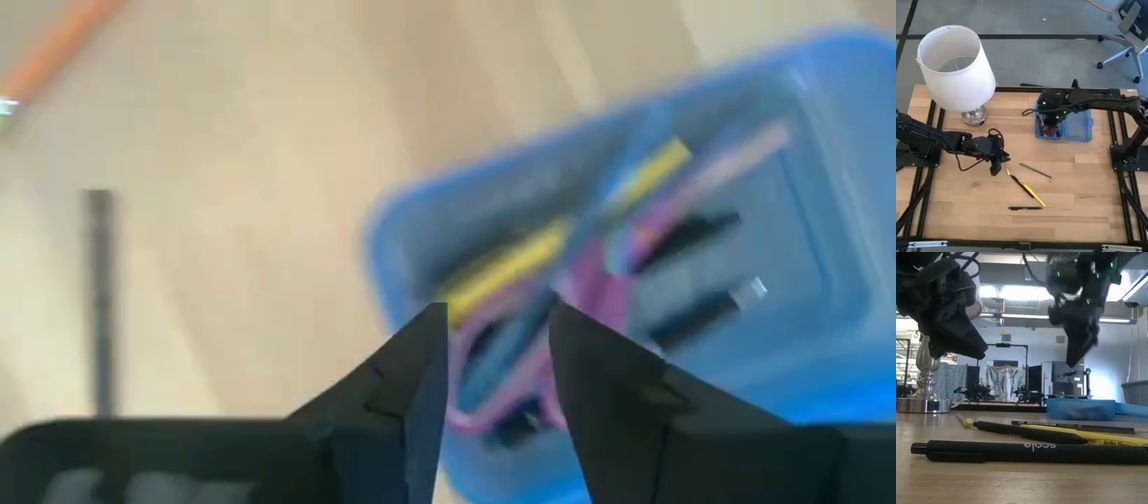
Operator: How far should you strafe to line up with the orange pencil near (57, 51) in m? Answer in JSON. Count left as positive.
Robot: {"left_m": 0.197}
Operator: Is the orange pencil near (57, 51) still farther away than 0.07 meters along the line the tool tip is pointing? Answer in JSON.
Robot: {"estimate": true}
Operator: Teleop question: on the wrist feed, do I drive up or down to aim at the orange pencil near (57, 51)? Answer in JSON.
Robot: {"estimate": "up"}
